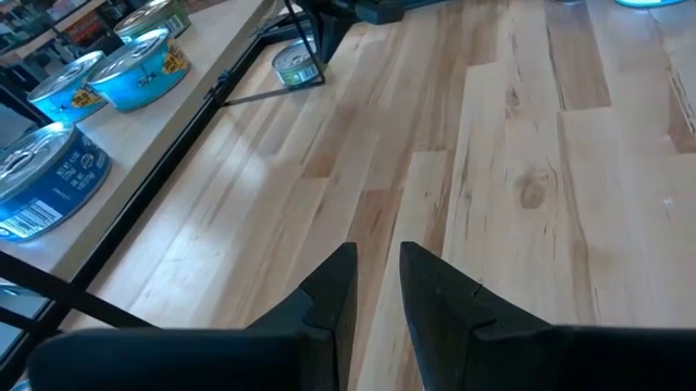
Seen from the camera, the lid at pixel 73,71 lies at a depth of 360 mm.
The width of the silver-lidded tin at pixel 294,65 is 61 mm.
